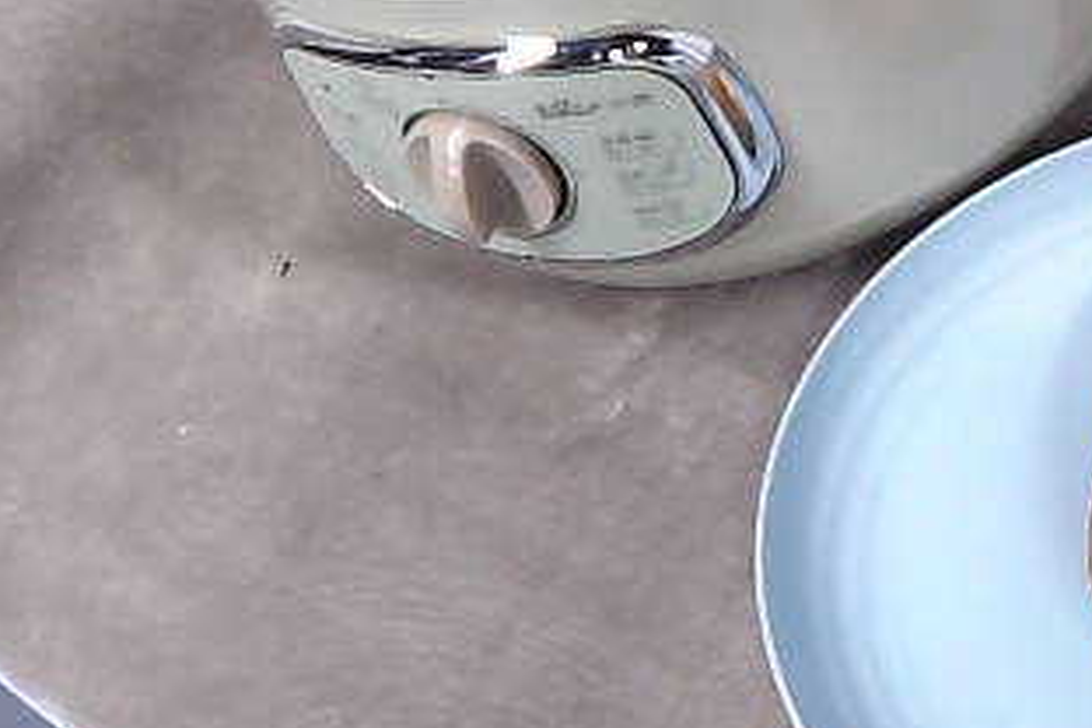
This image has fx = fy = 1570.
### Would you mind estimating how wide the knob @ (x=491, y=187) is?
In reality, the knob @ (x=491, y=187) is 3.8 cm wide.

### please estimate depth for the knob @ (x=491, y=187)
The camera is separated from the knob @ (x=491, y=187) by 35.9 cm.

